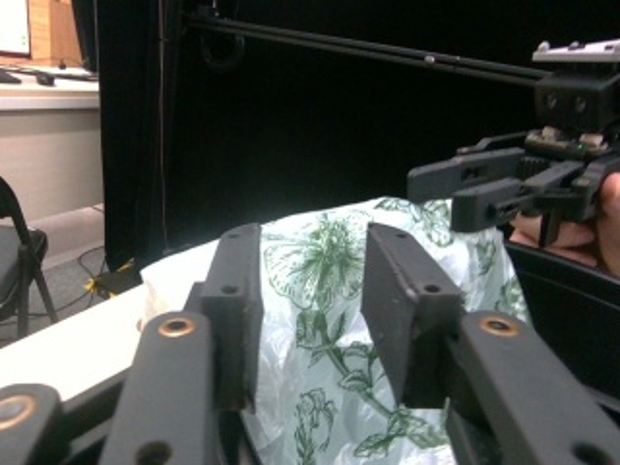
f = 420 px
Of the two, the spot at (61, 285) and the spot at (433, 76), the one nearest the camera is the spot at (433, 76).
Of the two, the spot at (206, 26) and the spot at (584, 279), the one nearest the camera is the spot at (584, 279).
A string stretched from the spot at (121, 28) to the spot at (326, 200) would measure 0.83 meters.
The actual distance between the spot at (376, 109) and the spot at (584, 279) is close to 1.06 meters.
